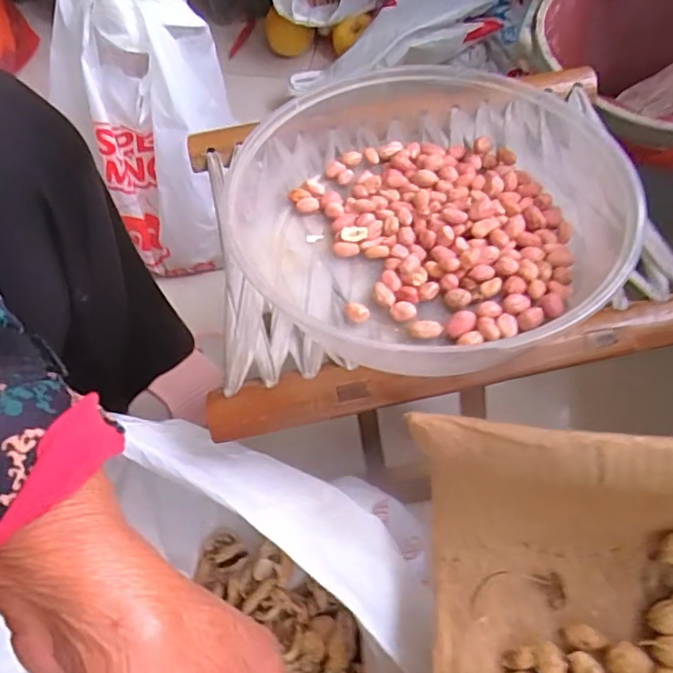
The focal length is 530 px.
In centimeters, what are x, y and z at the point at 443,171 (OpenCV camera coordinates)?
(7.7, -11.8, 38.5)

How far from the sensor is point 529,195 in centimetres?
37.3

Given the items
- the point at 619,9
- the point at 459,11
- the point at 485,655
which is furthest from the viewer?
the point at 459,11

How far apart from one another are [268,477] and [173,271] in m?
0.45

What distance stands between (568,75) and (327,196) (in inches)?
8.97

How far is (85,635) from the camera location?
0.17 m

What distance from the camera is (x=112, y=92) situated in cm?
57.9

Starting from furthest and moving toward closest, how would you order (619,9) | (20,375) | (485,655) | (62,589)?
(619,9) > (485,655) > (20,375) > (62,589)

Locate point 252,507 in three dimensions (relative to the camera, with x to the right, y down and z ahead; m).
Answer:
(-0.050, 0.103, 0.321)

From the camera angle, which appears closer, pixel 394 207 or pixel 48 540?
pixel 48 540

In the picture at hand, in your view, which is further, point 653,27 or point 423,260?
point 653,27

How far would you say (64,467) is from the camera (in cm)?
18.3

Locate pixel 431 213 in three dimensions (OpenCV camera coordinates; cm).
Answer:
(6.3, -8.2, 35.9)

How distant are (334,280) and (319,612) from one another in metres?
0.26

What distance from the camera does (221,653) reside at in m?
0.18

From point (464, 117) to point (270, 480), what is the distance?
0.31 metres

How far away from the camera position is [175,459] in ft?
1.08

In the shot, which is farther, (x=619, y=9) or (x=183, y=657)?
(x=619, y=9)

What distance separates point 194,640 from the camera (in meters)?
0.18

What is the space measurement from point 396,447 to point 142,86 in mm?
505

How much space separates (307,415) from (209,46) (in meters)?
0.53

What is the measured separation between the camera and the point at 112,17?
1.682ft

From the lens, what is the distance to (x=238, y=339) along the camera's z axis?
1.106 feet
